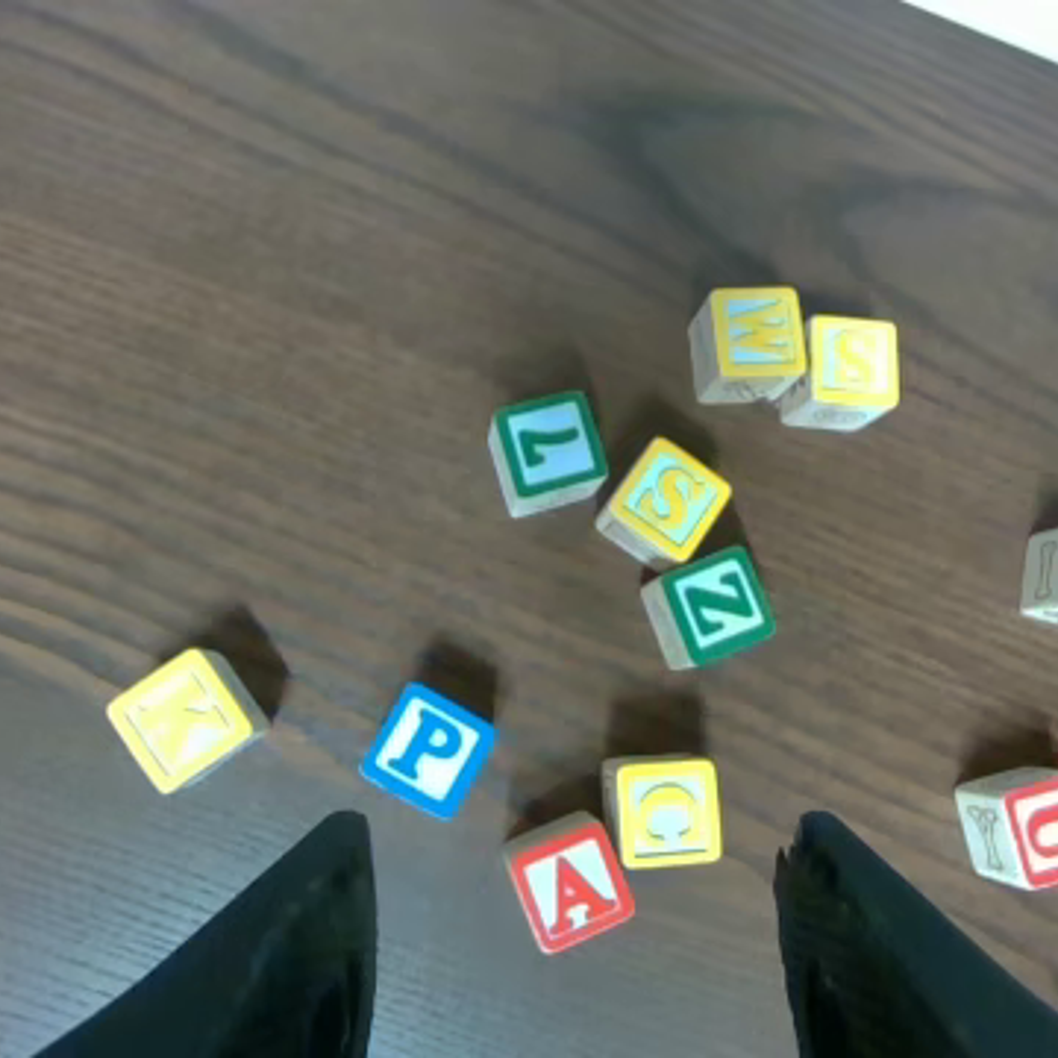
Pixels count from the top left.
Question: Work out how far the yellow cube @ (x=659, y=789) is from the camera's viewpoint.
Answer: 28.2 centimeters.

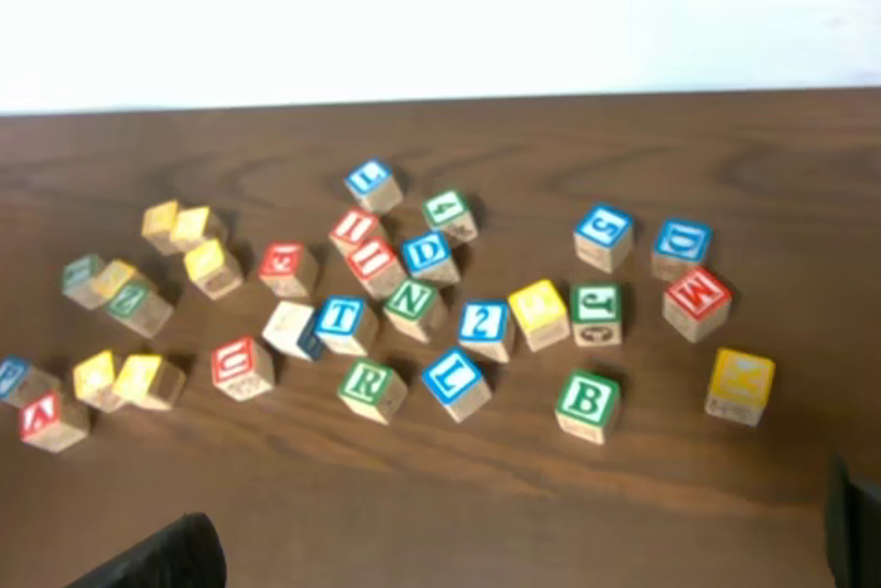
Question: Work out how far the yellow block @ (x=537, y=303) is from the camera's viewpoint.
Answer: 39.2 centimeters.

